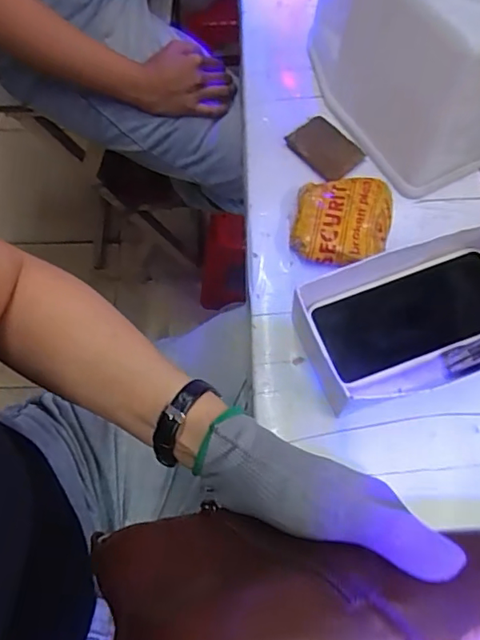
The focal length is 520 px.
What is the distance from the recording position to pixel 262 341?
0.450m

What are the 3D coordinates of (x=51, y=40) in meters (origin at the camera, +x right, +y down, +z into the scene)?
(-0.223, -0.331, 0.617)

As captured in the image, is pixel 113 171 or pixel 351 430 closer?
pixel 351 430

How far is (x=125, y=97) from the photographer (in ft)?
2.242

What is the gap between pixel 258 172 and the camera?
20.68 inches

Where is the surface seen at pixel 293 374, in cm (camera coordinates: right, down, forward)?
(4.5, 4.5, 43.7)

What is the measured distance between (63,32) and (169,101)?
0.476ft

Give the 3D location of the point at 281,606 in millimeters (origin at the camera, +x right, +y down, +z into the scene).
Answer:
(16, 114, 207)

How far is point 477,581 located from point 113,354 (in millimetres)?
220

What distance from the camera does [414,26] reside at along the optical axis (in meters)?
0.410

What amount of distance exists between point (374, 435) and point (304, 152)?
282 millimetres

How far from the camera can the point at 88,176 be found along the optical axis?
4.640ft

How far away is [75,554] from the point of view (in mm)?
389

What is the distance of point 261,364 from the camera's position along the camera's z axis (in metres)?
0.440

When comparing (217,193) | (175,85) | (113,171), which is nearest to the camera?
(175,85)

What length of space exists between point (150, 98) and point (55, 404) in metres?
0.414

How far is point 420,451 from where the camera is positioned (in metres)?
0.410

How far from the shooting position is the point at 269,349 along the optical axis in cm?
44.6

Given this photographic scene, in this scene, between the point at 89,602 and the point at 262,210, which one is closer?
the point at 89,602

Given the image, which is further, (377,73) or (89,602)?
(377,73)

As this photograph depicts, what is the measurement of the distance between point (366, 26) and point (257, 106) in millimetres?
137

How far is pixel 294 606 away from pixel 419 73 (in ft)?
1.345

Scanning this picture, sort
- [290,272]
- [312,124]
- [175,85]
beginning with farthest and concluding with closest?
[175,85] > [312,124] > [290,272]
